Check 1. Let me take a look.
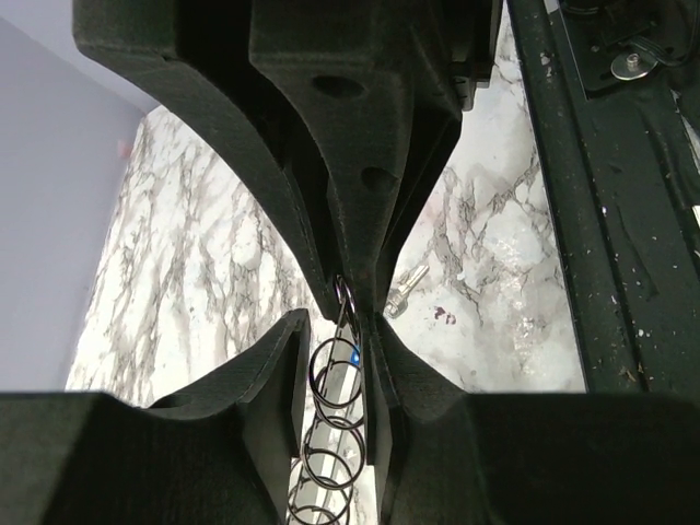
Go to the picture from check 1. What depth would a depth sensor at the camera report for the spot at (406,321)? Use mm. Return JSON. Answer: {"value_mm": 354}
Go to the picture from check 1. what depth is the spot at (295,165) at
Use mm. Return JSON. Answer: {"value_mm": 105}
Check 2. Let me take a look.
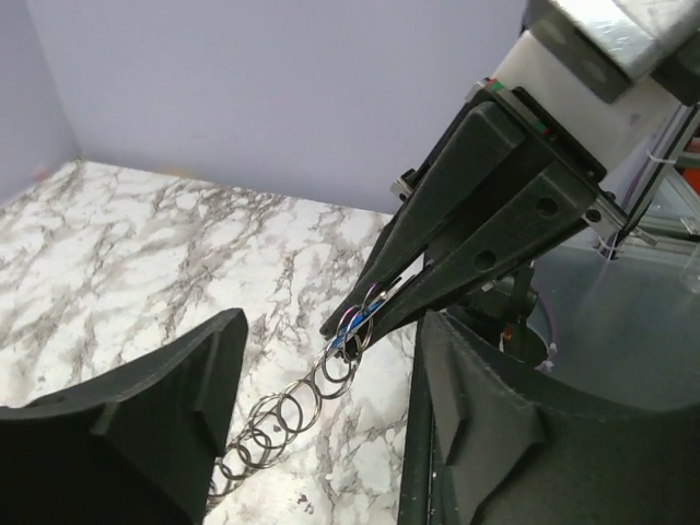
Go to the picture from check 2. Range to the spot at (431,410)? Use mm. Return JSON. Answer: {"value_mm": 505}
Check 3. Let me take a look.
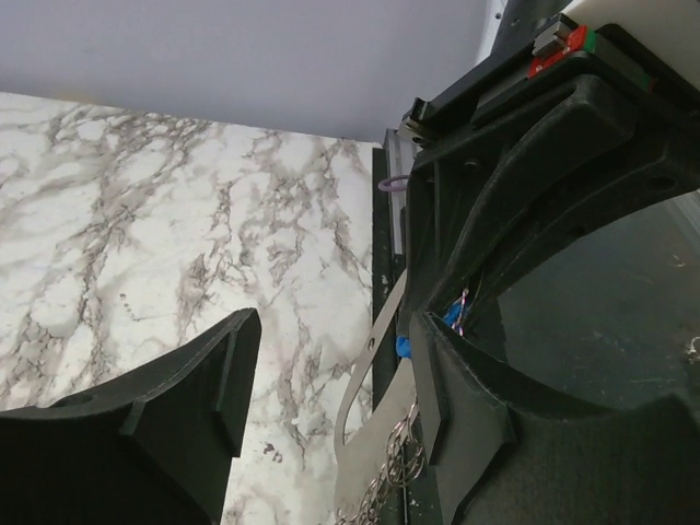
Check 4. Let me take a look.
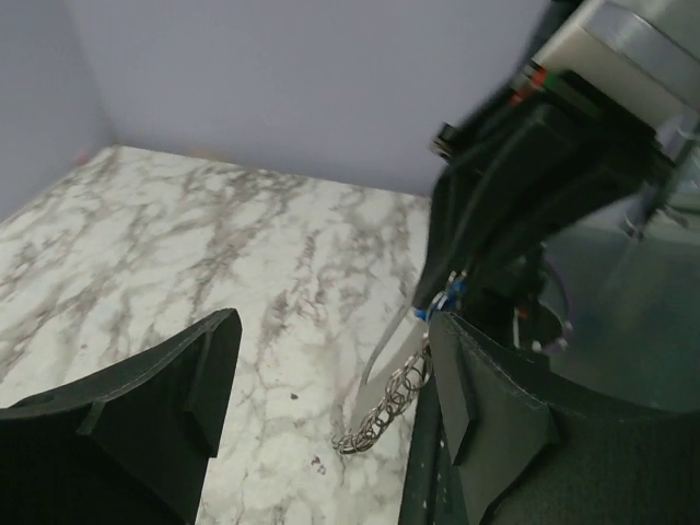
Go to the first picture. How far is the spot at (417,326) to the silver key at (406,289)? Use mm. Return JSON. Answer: {"value_mm": 35}
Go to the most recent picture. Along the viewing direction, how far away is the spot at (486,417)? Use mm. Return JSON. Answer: {"value_mm": 93}
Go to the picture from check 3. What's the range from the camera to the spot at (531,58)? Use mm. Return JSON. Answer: {"value_mm": 134}
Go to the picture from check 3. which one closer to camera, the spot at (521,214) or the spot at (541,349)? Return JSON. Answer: {"value": "spot at (521,214)"}
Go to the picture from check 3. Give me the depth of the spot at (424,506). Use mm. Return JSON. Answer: {"value_mm": 368}
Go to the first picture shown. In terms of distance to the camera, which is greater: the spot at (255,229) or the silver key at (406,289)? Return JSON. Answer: {"value": "spot at (255,229)"}
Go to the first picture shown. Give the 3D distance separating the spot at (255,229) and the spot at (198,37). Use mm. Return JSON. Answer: {"value_mm": 453}
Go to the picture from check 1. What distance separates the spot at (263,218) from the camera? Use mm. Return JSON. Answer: {"value_mm": 512}
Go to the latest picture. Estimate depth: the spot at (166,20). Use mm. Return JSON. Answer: {"value_mm": 727}
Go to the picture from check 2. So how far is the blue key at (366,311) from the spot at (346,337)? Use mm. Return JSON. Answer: {"value_mm": 15}
